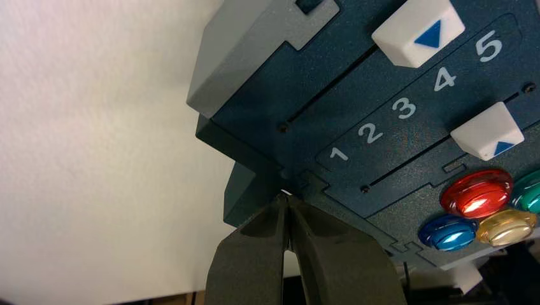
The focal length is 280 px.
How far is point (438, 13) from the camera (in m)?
0.07
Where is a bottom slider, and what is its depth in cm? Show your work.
Position in the image: (486, 131)
Opposite edges: (475, 116), (499, 154)
Size in the image = √((499 − 475)² + (154 − 116)²) = 45 px
True size ≈ 1.5 cm
Depth = focal length × true size ÷ size in the image = 280 × 1.5 ÷ 45 = 9.3 cm
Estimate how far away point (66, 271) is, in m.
0.31
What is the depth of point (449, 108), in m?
0.10
